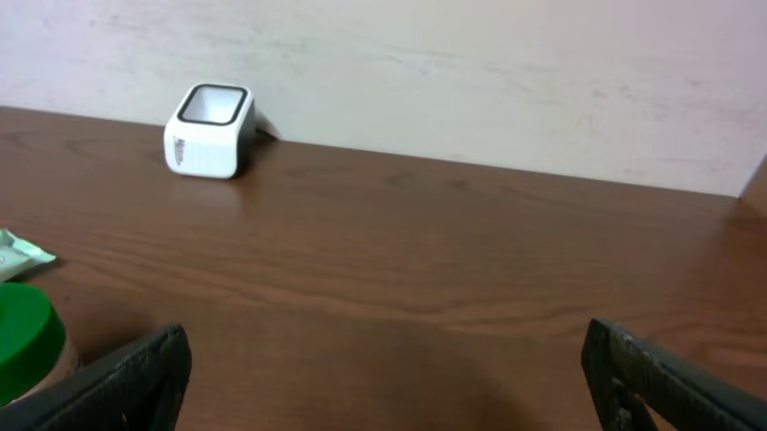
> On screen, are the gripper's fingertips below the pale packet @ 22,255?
Yes
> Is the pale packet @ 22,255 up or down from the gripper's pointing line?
Down
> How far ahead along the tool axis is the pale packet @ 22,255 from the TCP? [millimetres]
Roughly 197 mm
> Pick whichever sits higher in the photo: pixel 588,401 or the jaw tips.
The jaw tips
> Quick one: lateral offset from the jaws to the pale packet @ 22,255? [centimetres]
Left: 29.2 cm
